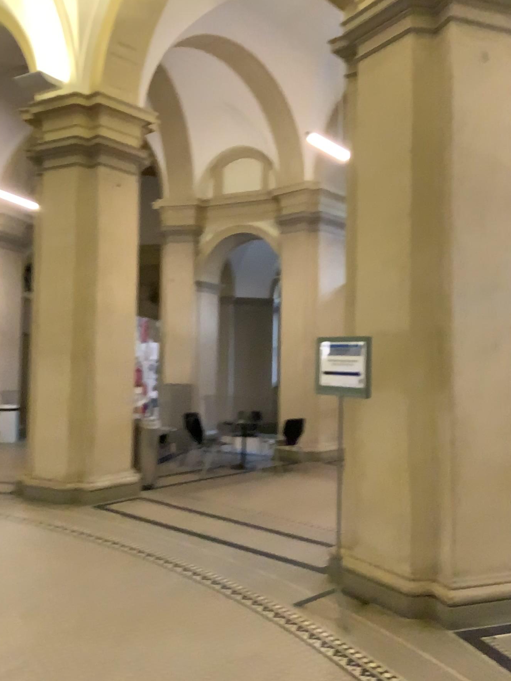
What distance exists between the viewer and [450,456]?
404 centimetres

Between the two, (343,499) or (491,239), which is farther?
(343,499)

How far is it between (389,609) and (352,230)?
269 cm

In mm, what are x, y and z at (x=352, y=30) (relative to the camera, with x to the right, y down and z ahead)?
(731, -2341, 4646)

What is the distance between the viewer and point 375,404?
14.6 ft

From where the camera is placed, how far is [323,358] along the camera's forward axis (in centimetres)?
423

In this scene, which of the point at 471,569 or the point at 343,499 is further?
the point at 343,499

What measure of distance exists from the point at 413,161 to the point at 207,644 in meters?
3.33

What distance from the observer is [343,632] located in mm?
3755

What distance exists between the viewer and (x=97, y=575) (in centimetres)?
460

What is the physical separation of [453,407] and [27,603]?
3068 millimetres

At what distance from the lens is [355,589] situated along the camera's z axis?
14.3ft

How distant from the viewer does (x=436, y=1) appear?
4.19 meters

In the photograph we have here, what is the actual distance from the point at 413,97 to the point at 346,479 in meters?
2.81

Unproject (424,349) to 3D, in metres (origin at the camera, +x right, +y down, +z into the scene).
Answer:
(1.14, 0.06, 4.16)

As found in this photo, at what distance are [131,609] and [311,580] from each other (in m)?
1.32

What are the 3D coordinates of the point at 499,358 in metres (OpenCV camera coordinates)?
(1.64, 0.12, 4.16)

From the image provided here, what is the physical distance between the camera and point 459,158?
13.5ft

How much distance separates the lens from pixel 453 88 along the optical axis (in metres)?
4.12

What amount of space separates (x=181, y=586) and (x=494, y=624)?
6.80ft
